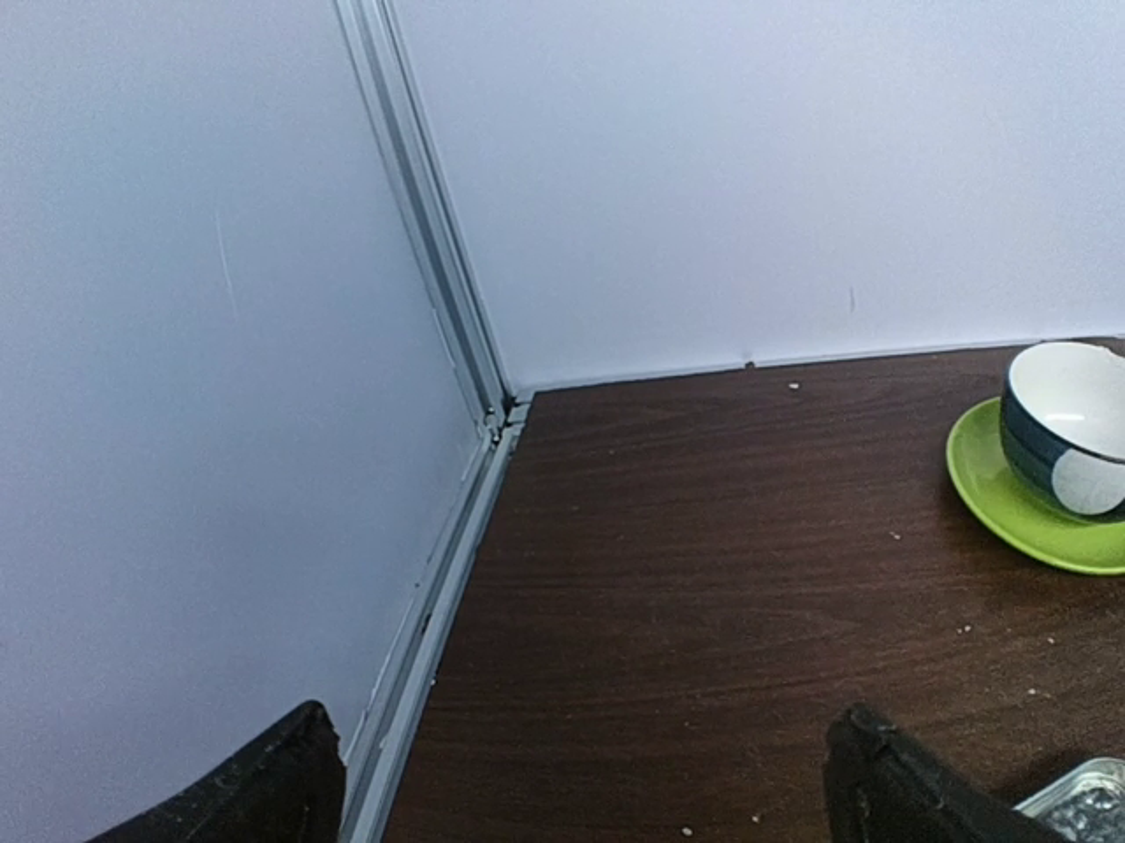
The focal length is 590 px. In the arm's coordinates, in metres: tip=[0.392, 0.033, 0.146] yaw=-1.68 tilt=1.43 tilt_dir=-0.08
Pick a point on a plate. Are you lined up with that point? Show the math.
Plate: at (1064, 543)
Spot straight below the gripper: below the picture
Error right in the picture: about 0.223 m
Error up in the picture: about 0.116 m
Picture right, in the arm's axes = (cos(yaw), sin(yaw)) = (cos(-1.68), sin(-1.68)) = (-0.109, -0.994)
Picture up, in the arm's axes = (-sin(yaw), cos(yaw)) = (0.994, -0.109)
Move = error right * picture right + error up * picture up = 0.223 * (-0.109, -0.994) + 0.116 * (0.994, -0.109) = (0.091, -0.234) m
Goal = tip + move = (0.392, 0.033) + (0.091, -0.234) = (0.483, -0.201) m
Length of the move = sqrt(0.091^2 + (-0.234)^2) = 0.251 m
Lined up (within 0.02 m)? 0.251 >= 0.02, so no
